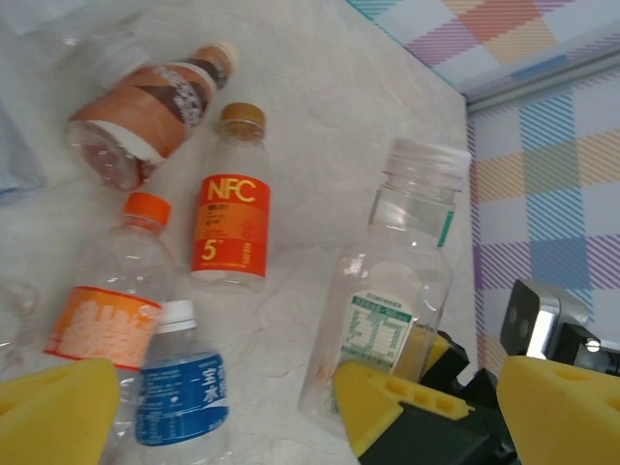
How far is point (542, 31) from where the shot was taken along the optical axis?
1.940 ft

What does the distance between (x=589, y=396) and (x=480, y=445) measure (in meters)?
0.116

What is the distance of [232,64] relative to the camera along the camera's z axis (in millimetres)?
327

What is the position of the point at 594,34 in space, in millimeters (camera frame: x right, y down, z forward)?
(461, -317, 600)

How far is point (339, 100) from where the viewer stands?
0.474 metres

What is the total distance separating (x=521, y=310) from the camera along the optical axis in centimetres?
20.5

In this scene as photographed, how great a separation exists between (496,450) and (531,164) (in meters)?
0.685

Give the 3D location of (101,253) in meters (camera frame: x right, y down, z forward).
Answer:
(-0.124, 0.012, 0.231)

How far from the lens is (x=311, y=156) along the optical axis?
16.91 inches

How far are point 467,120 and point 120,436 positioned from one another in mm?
801

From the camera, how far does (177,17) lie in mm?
330

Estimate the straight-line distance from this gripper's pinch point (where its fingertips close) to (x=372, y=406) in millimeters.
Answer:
101

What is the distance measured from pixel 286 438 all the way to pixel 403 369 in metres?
0.225

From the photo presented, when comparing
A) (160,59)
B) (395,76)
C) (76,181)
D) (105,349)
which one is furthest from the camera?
(395,76)

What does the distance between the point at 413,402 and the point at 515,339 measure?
75 mm

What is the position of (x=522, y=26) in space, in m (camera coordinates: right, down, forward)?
(0.336, -0.319, 0.579)

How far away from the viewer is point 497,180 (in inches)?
29.78

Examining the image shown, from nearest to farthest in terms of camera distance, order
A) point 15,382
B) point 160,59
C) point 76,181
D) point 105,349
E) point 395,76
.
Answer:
point 15,382 < point 105,349 < point 76,181 < point 160,59 < point 395,76

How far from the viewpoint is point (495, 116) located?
2.537 feet

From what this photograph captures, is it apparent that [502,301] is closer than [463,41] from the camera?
No

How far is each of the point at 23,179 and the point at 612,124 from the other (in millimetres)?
810

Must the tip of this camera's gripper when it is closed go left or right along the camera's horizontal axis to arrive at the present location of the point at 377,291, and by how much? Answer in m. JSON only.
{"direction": "right", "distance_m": 0.035}

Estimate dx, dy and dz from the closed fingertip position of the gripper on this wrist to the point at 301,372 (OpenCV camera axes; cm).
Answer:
(-0.4, 10.6, 29.4)

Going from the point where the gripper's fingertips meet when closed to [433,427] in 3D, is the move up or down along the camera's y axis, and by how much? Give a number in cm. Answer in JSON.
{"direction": "down", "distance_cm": 5.1}

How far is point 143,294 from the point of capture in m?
0.233

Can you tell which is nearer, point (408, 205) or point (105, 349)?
point (408, 205)

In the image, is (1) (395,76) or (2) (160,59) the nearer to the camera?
(2) (160,59)
